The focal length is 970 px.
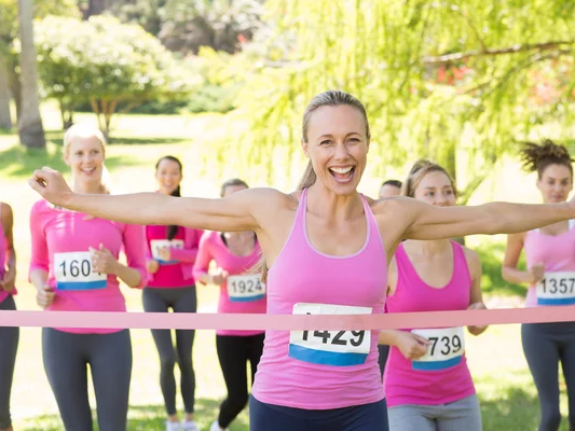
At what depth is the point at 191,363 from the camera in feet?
22.0

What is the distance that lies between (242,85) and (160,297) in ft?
13.7

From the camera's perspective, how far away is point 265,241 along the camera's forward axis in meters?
3.08

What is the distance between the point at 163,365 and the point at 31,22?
44.5 feet

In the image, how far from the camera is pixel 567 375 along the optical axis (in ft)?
16.9

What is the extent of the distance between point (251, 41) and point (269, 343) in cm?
3736

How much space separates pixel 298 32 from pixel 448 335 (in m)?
5.89

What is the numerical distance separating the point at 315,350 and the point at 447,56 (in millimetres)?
7062

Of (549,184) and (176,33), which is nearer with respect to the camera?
(549,184)

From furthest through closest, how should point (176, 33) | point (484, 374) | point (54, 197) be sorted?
point (176, 33), point (484, 374), point (54, 197)

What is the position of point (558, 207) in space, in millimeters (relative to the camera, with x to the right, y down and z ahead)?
(883, -26, 3147)

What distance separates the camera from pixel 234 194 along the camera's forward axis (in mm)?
3099

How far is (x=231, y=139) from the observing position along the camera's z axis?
961 centimetres

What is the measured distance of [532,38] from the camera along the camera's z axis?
368 inches

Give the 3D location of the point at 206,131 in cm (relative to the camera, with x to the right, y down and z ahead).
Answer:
(-83, -85, 987)

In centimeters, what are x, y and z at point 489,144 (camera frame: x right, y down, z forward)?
(199, -70, 954)

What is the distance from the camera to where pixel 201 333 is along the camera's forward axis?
1194 cm

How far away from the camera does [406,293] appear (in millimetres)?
4016

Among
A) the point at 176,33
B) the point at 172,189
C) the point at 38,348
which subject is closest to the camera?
the point at 172,189

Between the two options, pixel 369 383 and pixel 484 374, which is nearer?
pixel 369 383

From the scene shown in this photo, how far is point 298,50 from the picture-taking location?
9351mm

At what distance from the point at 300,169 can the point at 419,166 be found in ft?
20.6

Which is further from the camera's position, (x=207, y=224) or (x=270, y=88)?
(x=270, y=88)
